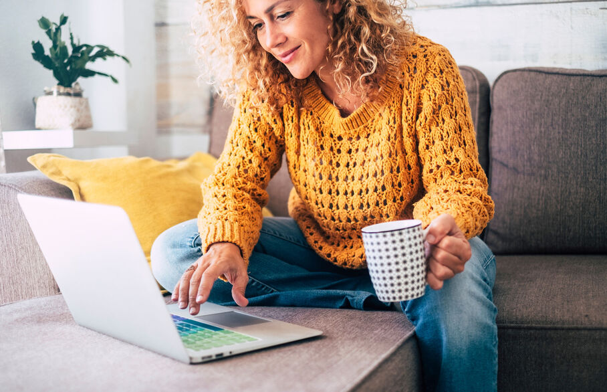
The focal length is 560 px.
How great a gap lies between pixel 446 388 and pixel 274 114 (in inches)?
25.9

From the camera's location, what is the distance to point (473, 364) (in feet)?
2.81

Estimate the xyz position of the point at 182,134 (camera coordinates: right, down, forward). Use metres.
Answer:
(-0.48, -0.25, 2.21)

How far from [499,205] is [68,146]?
1.16m

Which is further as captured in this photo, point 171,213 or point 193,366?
point 171,213

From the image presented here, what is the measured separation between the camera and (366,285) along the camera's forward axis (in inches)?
45.1

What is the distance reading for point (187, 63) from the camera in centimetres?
219

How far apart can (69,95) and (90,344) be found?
962 millimetres

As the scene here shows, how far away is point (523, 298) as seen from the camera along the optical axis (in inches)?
41.9

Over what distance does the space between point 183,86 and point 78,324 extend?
1.41 m

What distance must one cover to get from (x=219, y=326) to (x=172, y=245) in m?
0.32

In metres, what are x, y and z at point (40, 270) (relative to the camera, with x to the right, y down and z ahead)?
(-0.57, 0.16, 1.20)

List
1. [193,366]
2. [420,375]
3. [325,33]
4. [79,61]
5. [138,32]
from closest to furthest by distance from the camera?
[193,366] < [420,375] < [325,33] < [79,61] < [138,32]

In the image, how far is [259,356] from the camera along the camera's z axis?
29.8 inches

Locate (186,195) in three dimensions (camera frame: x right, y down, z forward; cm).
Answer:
(-30, 0, 143)

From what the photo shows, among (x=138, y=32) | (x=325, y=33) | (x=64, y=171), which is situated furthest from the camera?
(x=138, y=32)

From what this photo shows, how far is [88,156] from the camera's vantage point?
1949 mm

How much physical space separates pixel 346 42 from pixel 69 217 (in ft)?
2.13

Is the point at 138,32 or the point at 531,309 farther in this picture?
the point at 138,32

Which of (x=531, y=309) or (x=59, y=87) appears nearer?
(x=531, y=309)

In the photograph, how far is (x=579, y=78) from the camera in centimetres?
142

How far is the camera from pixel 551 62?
5.61 feet

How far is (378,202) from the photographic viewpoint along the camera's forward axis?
3.62 ft
